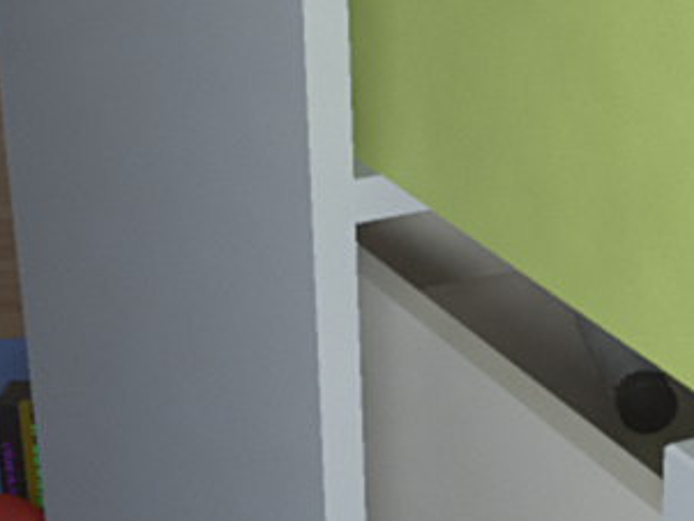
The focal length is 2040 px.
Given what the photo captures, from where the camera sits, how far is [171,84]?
569 mm

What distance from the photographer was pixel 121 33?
60.5 cm

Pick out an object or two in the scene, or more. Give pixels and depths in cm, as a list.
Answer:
- marker [630,379]: 59.1 cm

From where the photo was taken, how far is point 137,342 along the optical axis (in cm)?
65.1

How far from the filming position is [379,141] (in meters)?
0.487
